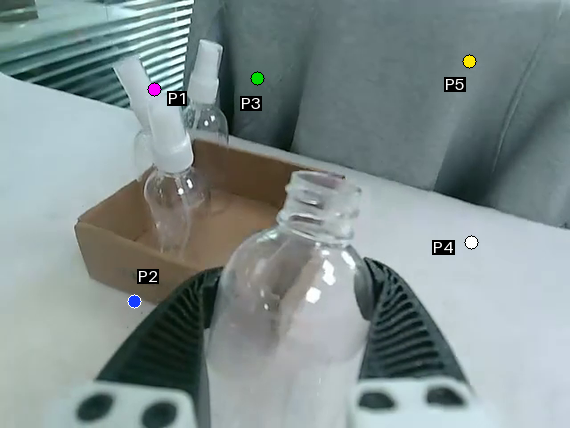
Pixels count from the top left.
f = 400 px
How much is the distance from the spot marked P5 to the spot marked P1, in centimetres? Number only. 27.6
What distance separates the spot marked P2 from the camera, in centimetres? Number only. 28.6
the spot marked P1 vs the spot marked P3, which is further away spot marked P3
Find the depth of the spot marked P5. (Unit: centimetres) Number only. 36.5
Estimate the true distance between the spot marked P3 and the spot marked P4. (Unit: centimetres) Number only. 30.7
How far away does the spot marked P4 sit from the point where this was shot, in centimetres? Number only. 38.5
